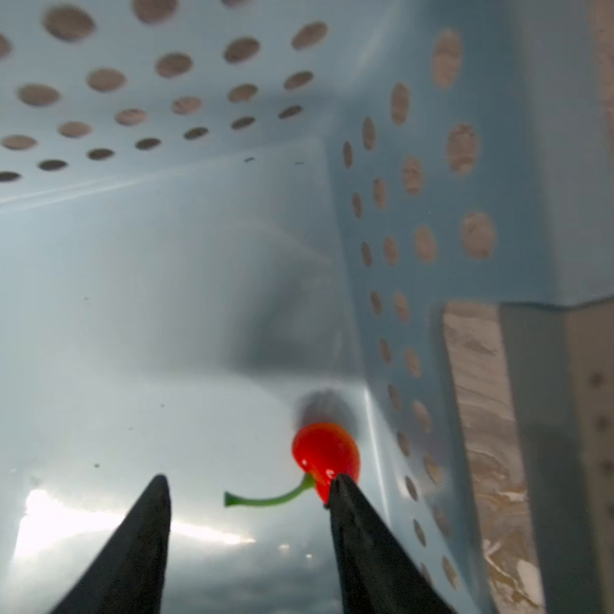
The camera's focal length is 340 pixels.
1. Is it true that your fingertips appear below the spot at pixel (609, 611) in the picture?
No.
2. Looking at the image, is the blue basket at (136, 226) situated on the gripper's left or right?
left
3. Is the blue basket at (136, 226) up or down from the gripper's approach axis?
It's up in the gripper's frame.
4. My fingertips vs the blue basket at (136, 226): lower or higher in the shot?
The fingertips are lower in the shot.
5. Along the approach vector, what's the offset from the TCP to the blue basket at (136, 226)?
That'd be 60 mm.
